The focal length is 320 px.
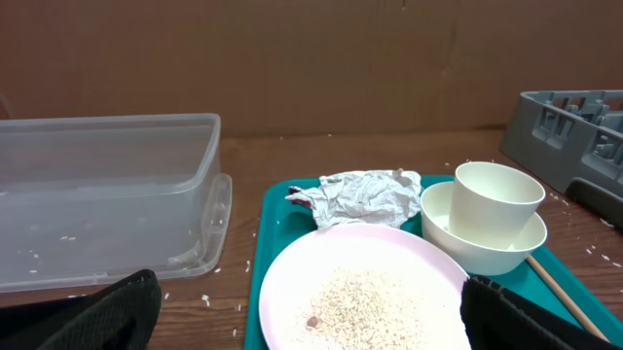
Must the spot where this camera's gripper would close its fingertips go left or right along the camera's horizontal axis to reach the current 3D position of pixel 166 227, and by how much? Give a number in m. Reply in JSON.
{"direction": "left", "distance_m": 0.129}

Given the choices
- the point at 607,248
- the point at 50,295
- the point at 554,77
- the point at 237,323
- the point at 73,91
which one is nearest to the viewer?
the point at 237,323

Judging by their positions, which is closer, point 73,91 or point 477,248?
point 477,248

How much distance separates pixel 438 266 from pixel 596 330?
128mm

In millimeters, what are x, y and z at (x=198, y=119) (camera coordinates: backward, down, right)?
(-406, -73, -147)

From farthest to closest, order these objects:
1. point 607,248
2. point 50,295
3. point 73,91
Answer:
point 73,91, point 607,248, point 50,295

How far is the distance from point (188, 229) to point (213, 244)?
0.065 metres

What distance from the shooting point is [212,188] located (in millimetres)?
347

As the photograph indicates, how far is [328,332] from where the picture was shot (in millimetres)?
253

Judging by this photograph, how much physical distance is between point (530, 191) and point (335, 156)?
0.301 metres

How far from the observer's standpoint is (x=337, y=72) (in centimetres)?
56.5

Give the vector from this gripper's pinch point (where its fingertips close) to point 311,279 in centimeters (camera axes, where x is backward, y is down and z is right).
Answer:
(-20.3, 6.4, 0.0)

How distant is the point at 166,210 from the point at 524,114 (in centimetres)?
54.7

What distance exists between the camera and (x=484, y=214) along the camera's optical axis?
28.5cm

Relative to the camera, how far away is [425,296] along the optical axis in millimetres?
283

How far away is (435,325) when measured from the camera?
0.259 m

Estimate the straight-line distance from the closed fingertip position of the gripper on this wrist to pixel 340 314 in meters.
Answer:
0.194

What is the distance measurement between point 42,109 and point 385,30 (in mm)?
610

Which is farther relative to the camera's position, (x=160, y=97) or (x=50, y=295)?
(x=160, y=97)

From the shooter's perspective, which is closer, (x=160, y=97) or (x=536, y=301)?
(x=536, y=301)

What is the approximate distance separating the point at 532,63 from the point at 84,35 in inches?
31.21

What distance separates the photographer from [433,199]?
36.4 centimetres

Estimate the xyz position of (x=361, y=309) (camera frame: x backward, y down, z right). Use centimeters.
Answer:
(-27.3, 11.6, 4.2)

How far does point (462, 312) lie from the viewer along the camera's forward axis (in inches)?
3.78

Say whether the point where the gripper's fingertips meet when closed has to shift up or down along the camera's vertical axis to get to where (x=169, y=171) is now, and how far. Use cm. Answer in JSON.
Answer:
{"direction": "up", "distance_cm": 4.0}

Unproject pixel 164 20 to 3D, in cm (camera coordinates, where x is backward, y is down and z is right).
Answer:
(-49.1, -24.3, -23.3)

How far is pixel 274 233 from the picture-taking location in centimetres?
36.4
